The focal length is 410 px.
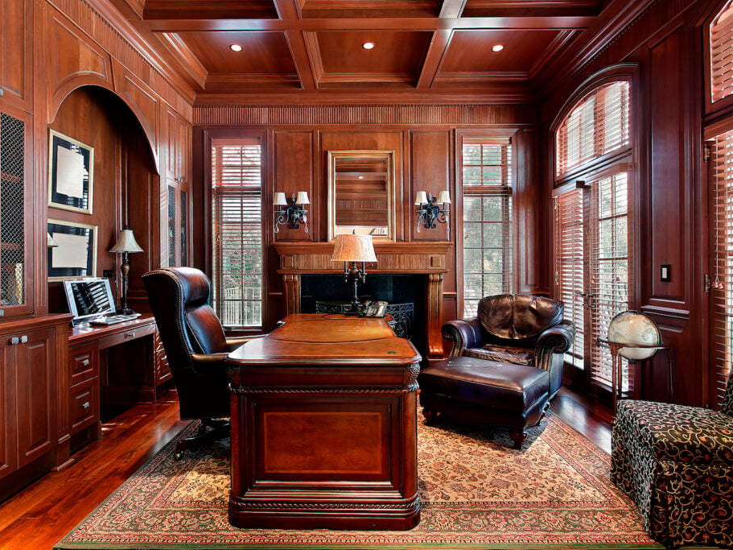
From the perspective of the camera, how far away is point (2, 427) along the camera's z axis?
203 centimetres

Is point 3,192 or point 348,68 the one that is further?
point 348,68

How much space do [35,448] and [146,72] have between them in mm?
3111

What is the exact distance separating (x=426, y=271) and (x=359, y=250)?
5.67 ft

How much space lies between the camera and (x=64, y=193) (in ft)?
10.2

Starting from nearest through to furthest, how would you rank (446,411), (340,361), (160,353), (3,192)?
(340,361), (3,192), (446,411), (160,353)

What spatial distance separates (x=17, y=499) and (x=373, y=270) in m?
3.30

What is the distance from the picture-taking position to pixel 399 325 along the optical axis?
15.3ft

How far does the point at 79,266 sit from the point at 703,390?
457cm

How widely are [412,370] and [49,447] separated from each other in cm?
219

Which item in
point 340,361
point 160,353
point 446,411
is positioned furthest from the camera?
point 160,353

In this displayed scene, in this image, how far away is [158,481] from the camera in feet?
7.39

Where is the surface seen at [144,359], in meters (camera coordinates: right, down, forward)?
(-2.00, 0.76, 3.62)

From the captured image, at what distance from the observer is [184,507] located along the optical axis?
2.01 m

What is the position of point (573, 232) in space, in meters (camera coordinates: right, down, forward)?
(2.04, -0.42, 4.11)

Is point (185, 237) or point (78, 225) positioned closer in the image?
point (78, 225)

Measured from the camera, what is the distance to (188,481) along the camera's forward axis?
2263mm

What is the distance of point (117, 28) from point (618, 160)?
4.11 meters

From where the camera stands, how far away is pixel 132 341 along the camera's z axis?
364 cm

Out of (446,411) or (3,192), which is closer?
(3,192)

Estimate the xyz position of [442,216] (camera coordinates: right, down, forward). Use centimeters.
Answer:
(87, -67, 468)

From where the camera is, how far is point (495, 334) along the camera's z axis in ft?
12.5

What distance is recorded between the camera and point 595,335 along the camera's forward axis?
3748 mm
